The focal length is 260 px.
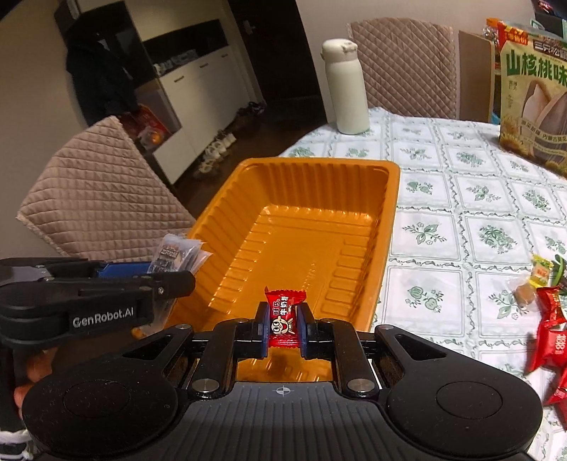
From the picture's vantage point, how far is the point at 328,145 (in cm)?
45.3

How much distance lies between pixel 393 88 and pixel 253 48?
2.302 metres

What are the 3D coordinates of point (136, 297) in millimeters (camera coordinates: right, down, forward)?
(-76, 27, 121)

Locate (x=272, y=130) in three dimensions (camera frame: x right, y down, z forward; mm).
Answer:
(-101, -1074, 2318)

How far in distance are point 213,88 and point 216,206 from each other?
7.951 feet

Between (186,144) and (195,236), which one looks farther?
(186,144)

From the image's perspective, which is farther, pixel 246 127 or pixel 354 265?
pixel 246 127

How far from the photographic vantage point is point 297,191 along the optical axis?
1.140 ft

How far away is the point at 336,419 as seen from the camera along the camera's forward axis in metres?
0.046

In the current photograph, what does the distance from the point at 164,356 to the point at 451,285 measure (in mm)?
263

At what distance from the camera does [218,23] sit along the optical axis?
201.5 cm

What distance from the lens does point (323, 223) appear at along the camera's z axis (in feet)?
1.089

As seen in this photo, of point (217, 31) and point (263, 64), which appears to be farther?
point (263, 64)

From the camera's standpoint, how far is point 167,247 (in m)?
0.204

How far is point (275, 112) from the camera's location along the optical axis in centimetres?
261.6

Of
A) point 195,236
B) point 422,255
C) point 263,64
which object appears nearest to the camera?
point 422,255

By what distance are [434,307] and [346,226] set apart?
14.4cm

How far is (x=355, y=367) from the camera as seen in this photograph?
65 mm

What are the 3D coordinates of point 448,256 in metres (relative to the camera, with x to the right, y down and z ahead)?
(0.181, 0.012, 0.251)

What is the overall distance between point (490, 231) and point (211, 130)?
96.12 inches

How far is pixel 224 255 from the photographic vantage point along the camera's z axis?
1.055 ft

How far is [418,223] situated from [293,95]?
294.0 centimetres

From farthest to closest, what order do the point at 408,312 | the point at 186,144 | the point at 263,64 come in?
the point at 263,64, the point at 186,144, the point at 408,312
